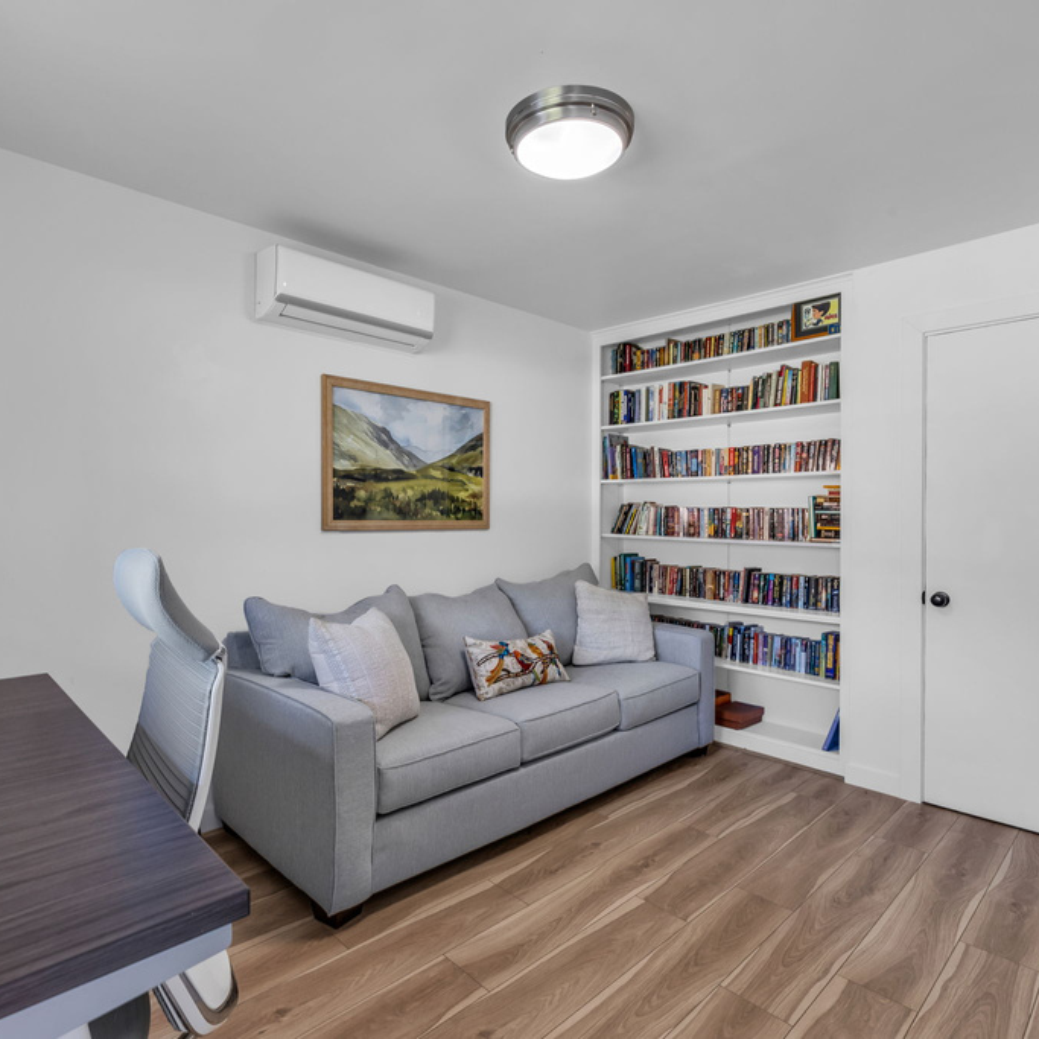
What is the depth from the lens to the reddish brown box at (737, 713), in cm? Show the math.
Edges: (715, 711), (762, 720)
Real span across the view ≈ 26.0 cm
Apparent span = √((762 - 715)² + (720 - 711)²) = 48 px
Focal length ≈ 690 px
Depth = focal length · real span / apparent span = 690 · 26.0 / 48 = 373.8 cm
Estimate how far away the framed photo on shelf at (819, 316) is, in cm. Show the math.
Edges: (791, 316), (840, 316)
Real span across the view ≈ 24.6 cm
Apparent span = 840 - 791 = 49 px
Depth = focal length · real span / apparent span = 690 · 24.6 / 49 = 346.4 cm
